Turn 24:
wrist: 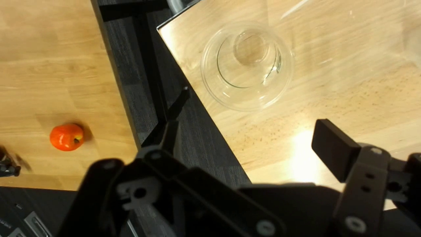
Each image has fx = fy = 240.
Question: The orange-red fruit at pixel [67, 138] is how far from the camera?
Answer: 643 mm

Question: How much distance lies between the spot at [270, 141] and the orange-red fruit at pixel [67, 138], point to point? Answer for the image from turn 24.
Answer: 537 mm

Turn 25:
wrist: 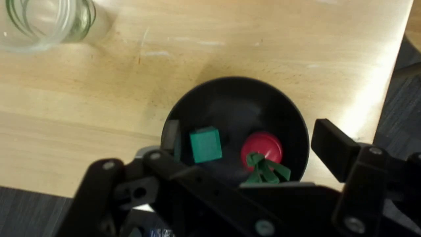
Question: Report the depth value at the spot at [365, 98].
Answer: 322 mm

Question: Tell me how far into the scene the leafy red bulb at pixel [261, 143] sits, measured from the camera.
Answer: 296 mm

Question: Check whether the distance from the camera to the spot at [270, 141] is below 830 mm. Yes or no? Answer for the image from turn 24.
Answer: yes

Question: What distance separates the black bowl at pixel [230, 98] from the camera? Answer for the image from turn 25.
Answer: 326 mm

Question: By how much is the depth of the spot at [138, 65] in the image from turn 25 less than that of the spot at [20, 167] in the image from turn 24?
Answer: 469 mm

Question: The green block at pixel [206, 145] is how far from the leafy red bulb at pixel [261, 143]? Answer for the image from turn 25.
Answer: 71 mm

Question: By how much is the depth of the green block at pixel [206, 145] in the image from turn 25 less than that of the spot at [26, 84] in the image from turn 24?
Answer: 341 mm

